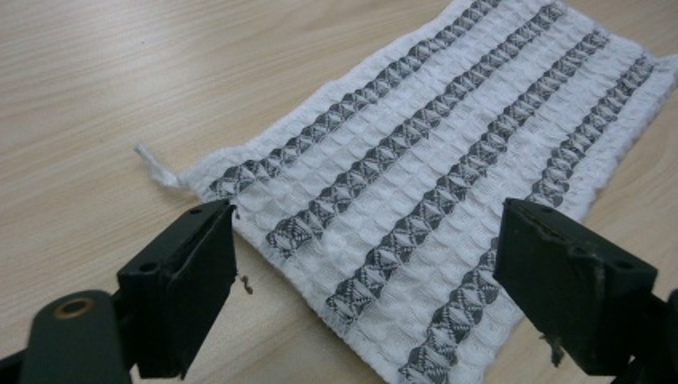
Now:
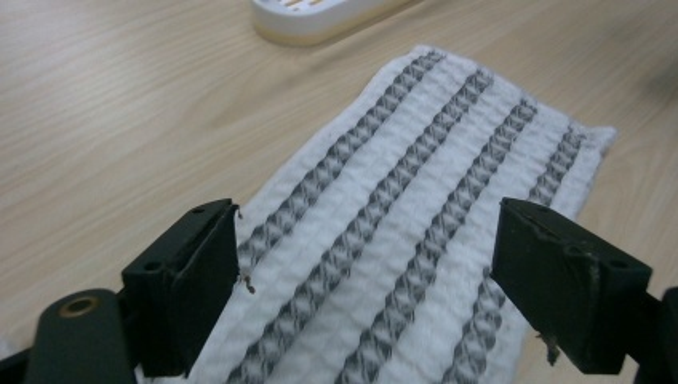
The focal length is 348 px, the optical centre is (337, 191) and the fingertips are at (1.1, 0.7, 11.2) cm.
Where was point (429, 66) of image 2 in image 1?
out of view
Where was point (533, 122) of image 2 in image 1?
[605, 48]
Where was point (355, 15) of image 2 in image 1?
out of view
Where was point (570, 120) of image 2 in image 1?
[643, 50]
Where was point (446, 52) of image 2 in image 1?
out of view
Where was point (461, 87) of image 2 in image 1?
[534, 15]
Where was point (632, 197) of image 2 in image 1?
out of view
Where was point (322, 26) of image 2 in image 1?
out of view
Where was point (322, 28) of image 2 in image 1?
out of view
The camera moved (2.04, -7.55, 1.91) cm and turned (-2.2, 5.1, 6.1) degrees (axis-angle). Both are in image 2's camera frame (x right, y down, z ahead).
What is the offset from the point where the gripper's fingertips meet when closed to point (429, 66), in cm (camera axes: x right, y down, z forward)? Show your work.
Same point in image 1: out of view, so can't triangulate
Depth ~ 22.8 cm
Right of the camera = (x - centre x) * depth / focal length = (429 - 337) * 22.8 / 348 = 6.0 cm
Down from the camera = (y - centre y) * depth / focal length = (66 - 191) * 22.8 / 348 = -8.2 cm
From the fingertips = (right, down, depth) - fingertips = (6.0, -8.2, 22.8) - (1.1, 0.7, 11.2) = (4.9, -8.9, 11.6) cm
Between the fingers? no
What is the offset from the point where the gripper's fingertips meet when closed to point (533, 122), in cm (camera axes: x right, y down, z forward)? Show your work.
Same point in image 1: (605, 48)
Lens distortion: small
Corrected for the turn = (605, 48) rotated by (2.2, -5.1, -6.1) degrees = (547, 16)
Shift in y = 16 - 122 = -106 px
Pixels from centre = 16 - 191 = -175 px
Depth = (focal length * move down - pixels from centre * move ahead) / shift = (348 * (-7.55) - (-175) * 1.91) / (-106) = (-2627.4 - (-334.25)) / (-106) = -2293.15 / (-106) = 21.6 cm
Right of the camera ~ 12.3 cm
Down from the camera ~ -4.3 cm
From the fingertips = (right, down, depth) - fingertips = (12.3, -4.3, 21.6) - (1.1, 0.7, 11.2) = (11.2, -5.0, 10.4) cm
Between the fingers? no
